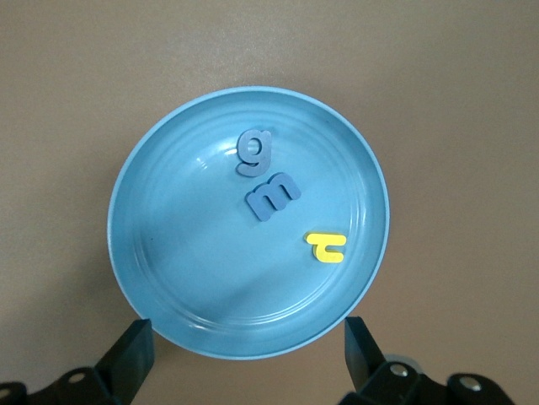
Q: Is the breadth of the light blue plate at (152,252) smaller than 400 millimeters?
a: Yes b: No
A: a
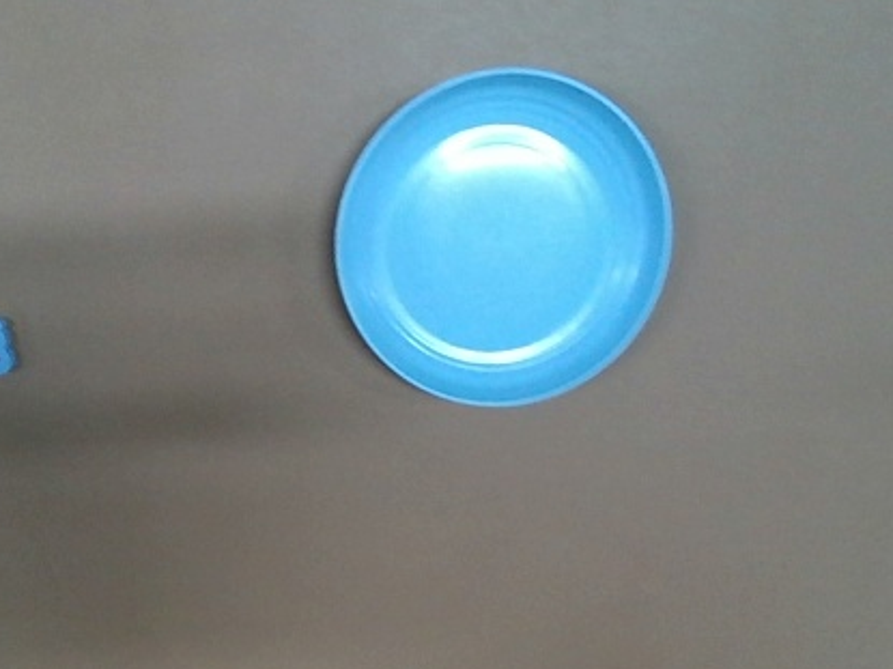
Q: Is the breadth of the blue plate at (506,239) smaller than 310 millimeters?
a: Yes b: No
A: a
